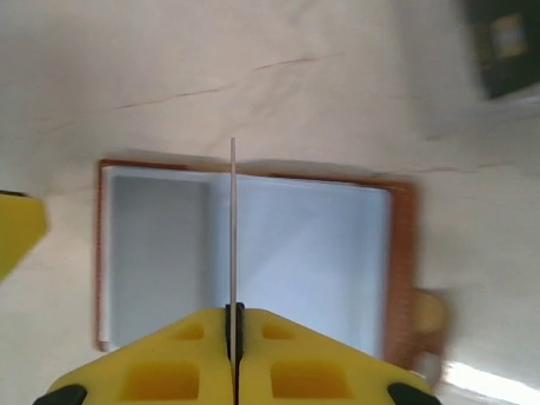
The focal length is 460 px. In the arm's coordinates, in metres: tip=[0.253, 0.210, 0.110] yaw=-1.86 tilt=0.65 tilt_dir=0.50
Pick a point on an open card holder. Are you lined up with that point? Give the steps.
Open card holder: pixel (317, 259)
Where the gripper would land if lowered straight down: (350, 248)
Offset right in the image: about -0.013 m
Offset up in the image: about -0.005 m
Image right, in the arm's axes = (cos(yaw), sin(yaw)) = (cos(-1.86), sin(-1.86)) = (-0.285, -0.958)
Image up, in the arm's axes = (-sin(yaw), cos(yaw)) = (0.958, -0.285)
Move = offset right * image right + offset up * image up = -0.013 * (-0.285, -0.958) + (-0.005) * (0.958, -0.285) = (-0.001, 0.014) m
New position = tip + move = (0.253, 0.210) + (-0.001, 0.014) = (0.252, 0.224) m
Length of the move = sqrt((-0.001)^2 + 0.014^2) = 0.014 m
Lined up (within 0.02 m)? 0.014 < 0.02, so yes
